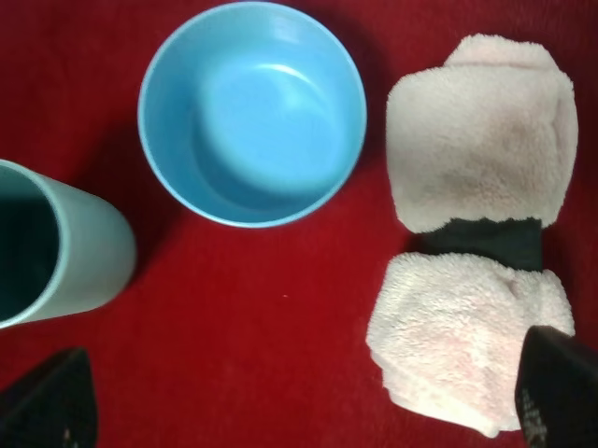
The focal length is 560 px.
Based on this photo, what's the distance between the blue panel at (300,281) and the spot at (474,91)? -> Not found.
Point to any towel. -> (476,140)
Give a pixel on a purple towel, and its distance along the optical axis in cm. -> Not in this picture.
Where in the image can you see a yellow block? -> Not in the image.
